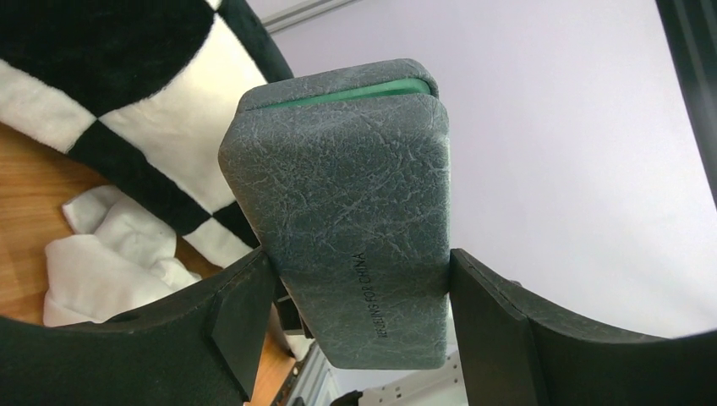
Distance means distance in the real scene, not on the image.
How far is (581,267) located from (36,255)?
91.4 cm

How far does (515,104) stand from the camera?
79.3cm

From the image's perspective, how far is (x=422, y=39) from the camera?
2.634ft

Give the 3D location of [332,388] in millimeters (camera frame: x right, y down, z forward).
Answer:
(-76, 430, 859)

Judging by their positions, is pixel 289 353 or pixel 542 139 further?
pixel 542 139

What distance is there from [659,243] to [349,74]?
93.8cm

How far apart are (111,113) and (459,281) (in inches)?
12.45

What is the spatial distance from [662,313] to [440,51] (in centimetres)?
75.8

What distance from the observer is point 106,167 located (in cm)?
31.5

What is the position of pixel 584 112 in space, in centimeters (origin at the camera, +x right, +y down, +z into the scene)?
(47.4, -20.2, 78.0)

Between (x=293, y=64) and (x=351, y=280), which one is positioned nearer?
(x=351, y=280)

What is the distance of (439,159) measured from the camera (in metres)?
0.100

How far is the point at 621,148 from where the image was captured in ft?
2.551

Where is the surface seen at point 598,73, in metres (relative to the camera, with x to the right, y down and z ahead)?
(0.499, -0.285, 0.771)

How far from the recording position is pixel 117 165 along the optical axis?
1.046ft

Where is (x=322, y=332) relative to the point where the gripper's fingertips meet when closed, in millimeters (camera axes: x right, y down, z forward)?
(-19, 41, 23)

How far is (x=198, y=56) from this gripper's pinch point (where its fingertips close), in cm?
26.6

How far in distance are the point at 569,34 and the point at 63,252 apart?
0.925 m

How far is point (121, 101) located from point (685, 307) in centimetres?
107.4

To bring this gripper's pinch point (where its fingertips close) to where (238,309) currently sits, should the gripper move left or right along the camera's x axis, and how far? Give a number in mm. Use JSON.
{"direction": "left", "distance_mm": 34}

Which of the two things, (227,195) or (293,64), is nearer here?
(227,195)

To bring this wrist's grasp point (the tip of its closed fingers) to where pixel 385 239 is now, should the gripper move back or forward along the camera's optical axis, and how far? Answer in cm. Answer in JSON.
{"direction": "back", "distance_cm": 2.6}

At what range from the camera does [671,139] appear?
766 mm

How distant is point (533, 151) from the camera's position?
0.797 m

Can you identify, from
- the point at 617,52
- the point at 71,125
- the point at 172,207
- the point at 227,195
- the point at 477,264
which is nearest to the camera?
the point at 477,264

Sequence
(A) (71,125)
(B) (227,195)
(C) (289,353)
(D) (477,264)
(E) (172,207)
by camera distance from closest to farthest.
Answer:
(D) (477,264) < (A) (71,125) < (E) (172,207) < (B) (227,195) < (C) (289,353)

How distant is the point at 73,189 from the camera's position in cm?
34.9
